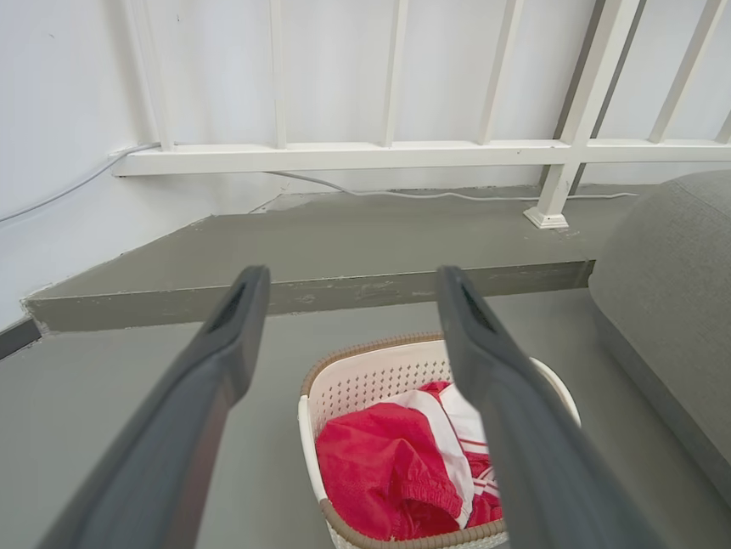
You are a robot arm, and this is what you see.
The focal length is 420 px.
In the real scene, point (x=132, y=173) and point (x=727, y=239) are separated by 857 millimetres, point to point.
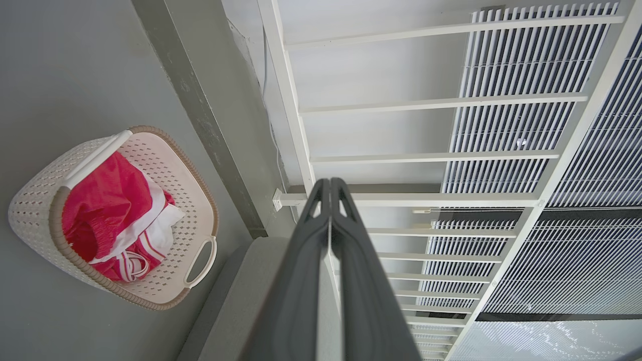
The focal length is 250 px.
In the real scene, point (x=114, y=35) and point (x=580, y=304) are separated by 2267 millimetres, point to point.
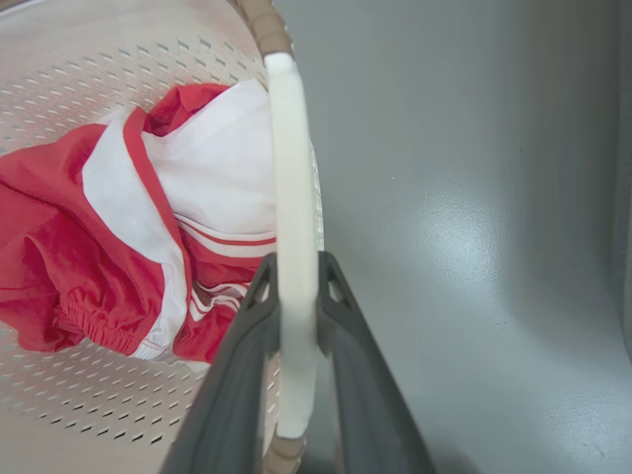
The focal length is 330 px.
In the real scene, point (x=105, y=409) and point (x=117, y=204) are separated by 134 millimetres, point to point.
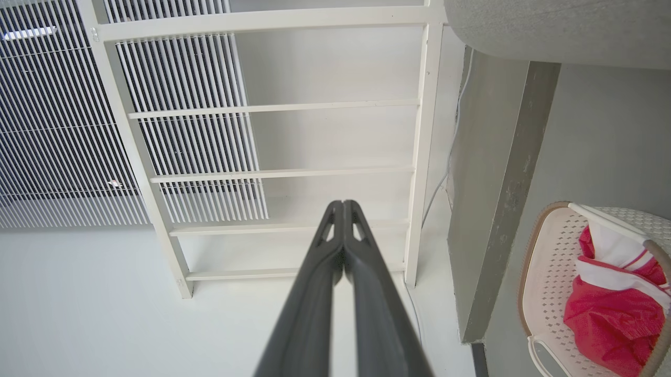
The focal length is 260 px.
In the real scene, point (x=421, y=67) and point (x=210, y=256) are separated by 954 millimetres, point to point.
